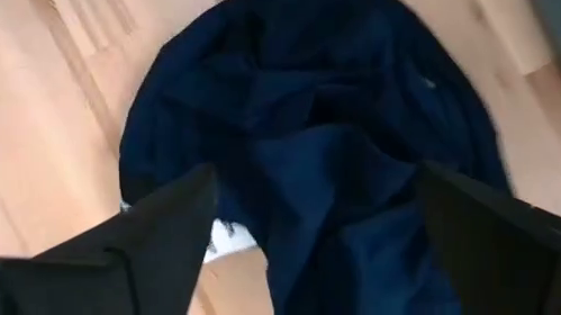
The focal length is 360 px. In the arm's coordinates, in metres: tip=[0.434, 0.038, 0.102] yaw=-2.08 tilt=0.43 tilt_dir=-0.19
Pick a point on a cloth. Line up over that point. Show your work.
Cloth: pixel (304, 113)
Spot straight below the gripper: (325, 164)
Gap right in the image ≈ -0.009 m
Gap up in the image ≈ 0.021 m
Image right, in the arm's axes = (cos(yaw), sin(yaw)) = (cos(-2.08), sin(-2.08)) = (-0.487, -0.873)
Image up, in the arm's axes = (-sin(yaw), cos(yaw)) = (0.873, -0.487)
Move = gap right × image right + gap up × image up = -0.009 × (-0.487, -0.873) + 0.021 × (0.873, -0.487) = (0.023, -0.002) m
Target = tip + move = (0.434, 0.038) + (0.023, -0.002) = (0.457, 0.036) m
Distance to move = √(0.023² + (-0.002)²) = 0.023 m
Lined up to begin with (within 0.02 m)? 0.023 ≥ 0.02, so no
